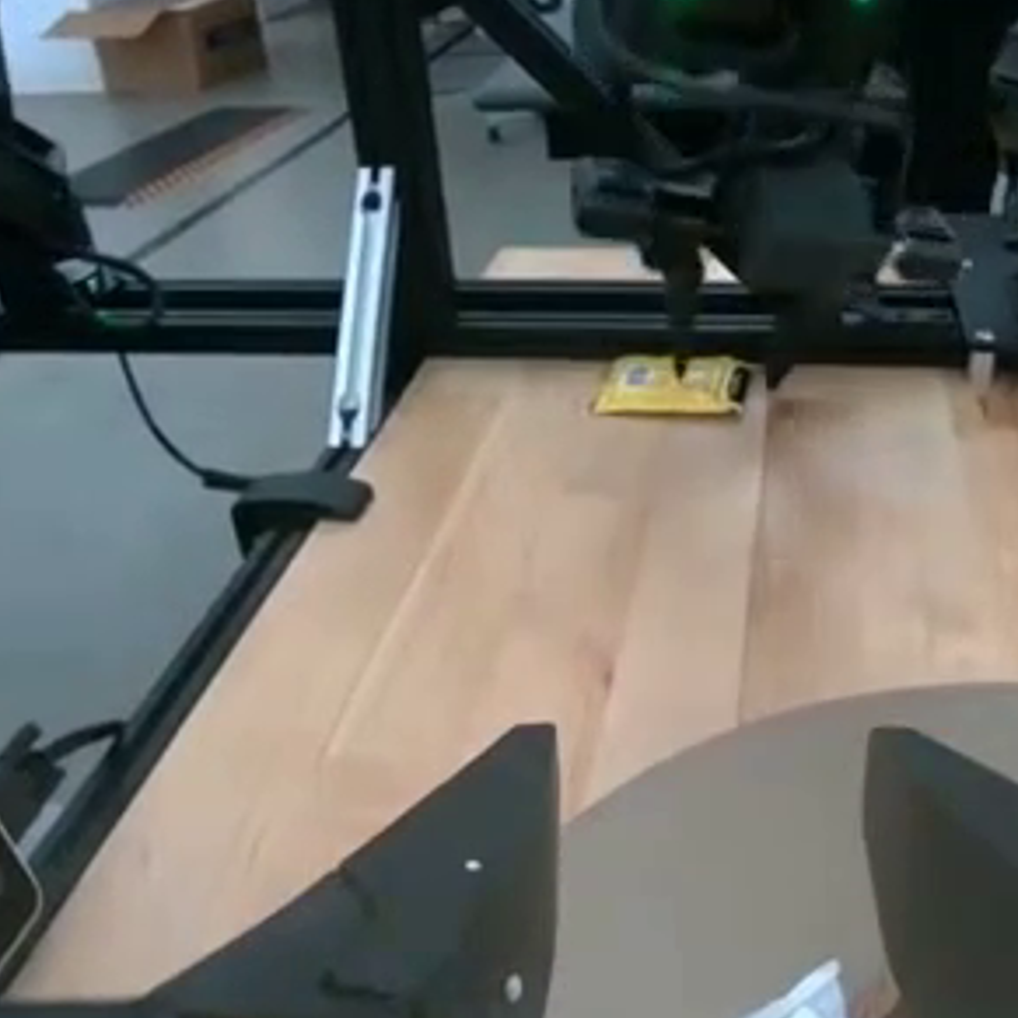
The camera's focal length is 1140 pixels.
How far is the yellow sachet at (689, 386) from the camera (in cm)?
60.6
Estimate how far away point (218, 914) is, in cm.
33.4
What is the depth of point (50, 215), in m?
0.653
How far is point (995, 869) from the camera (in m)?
0.078
